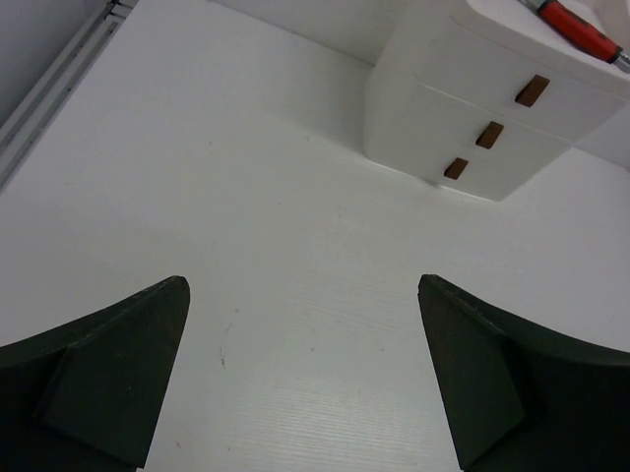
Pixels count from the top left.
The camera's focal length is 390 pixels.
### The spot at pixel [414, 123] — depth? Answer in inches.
Somewhere near 20.3 inches.

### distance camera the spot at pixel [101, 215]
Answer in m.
That's 0.411 meters.

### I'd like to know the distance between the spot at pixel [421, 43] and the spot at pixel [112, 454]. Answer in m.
The distance is about 0.515 meters.

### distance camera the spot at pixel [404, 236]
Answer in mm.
532 millimeters, roughly.

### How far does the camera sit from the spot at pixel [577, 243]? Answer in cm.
64.6 centimeters or so.

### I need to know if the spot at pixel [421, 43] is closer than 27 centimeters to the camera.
No.

